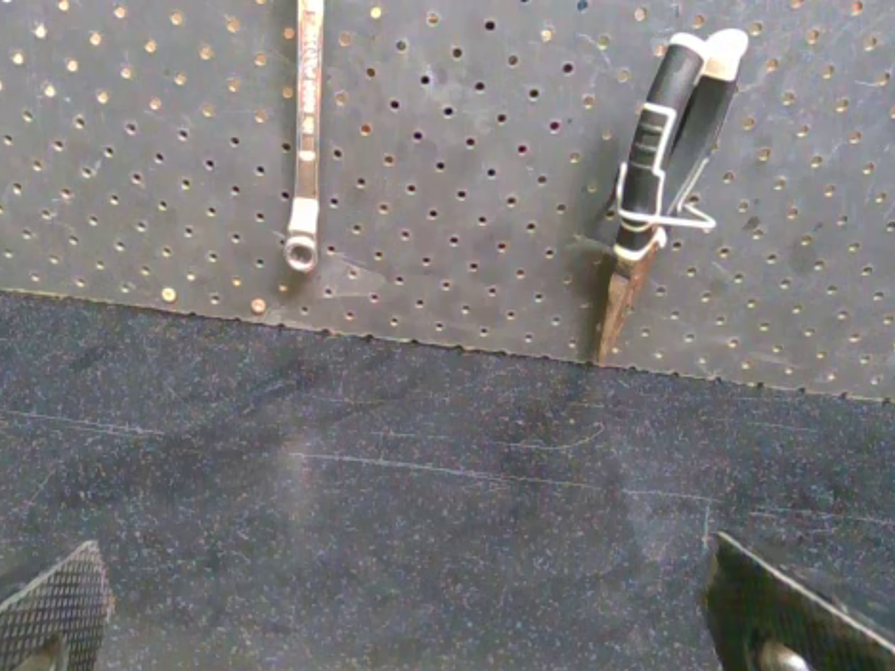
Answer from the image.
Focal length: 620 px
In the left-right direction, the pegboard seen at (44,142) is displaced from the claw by 0.192 m left.
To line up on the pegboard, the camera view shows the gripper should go up.
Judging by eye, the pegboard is 0.313 m from the camera.
